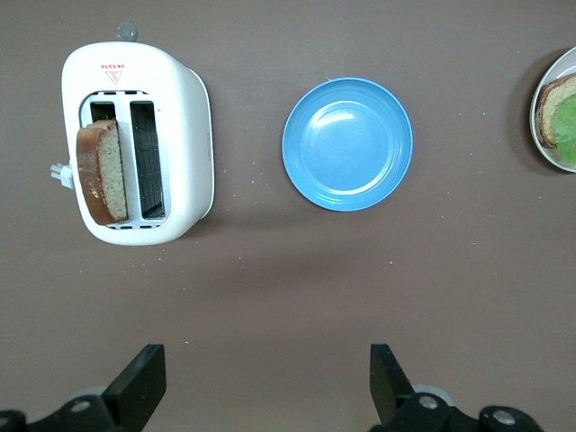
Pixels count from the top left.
- Turned upside down by a half turn, would the image show the toaster in its right half?
(A) no
(B) yes
- B
- Which border of the image, right or left, is nearer to the toaster?
(A) left
(B) right
- A
